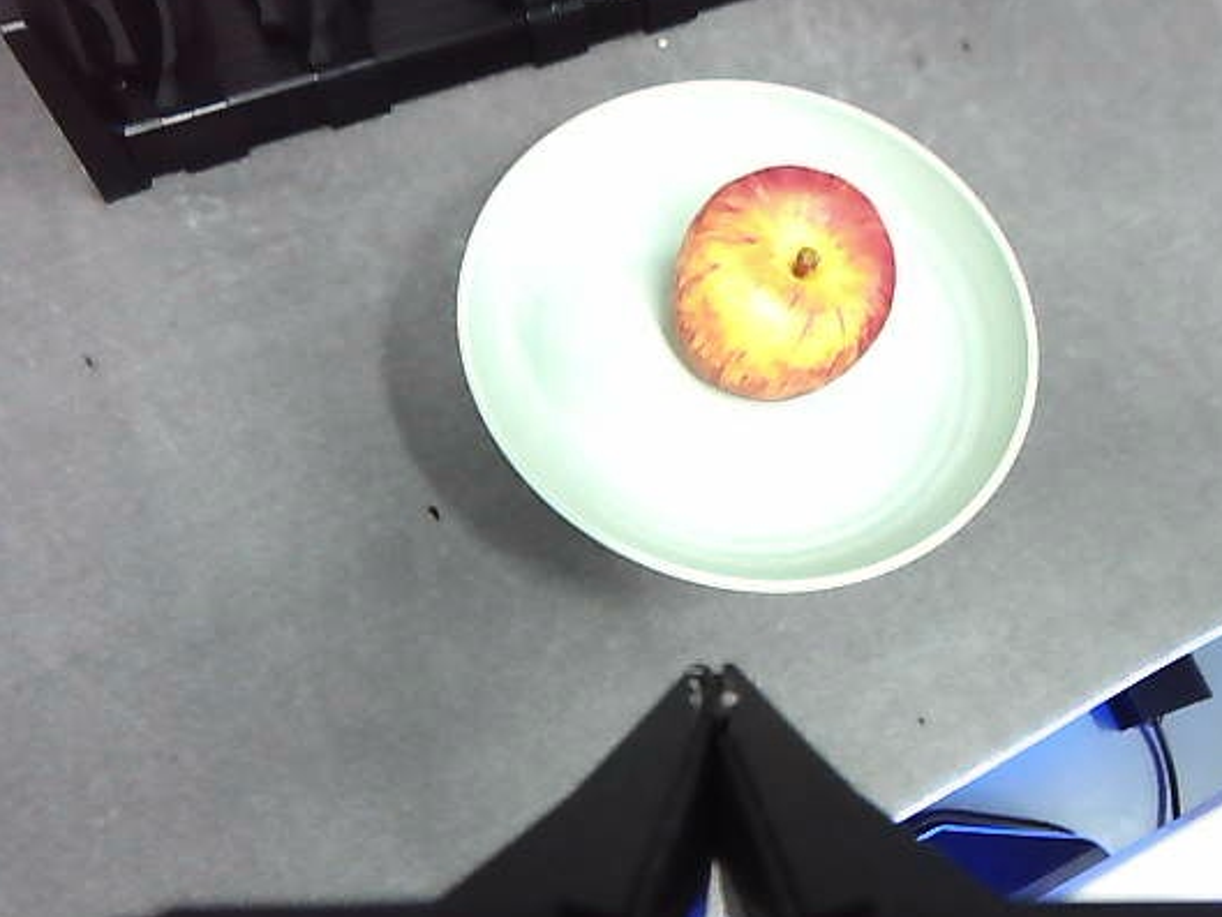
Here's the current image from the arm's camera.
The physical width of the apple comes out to 0.071m.
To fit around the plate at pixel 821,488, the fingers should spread 0.199m.
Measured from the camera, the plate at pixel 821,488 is 0.358m away.
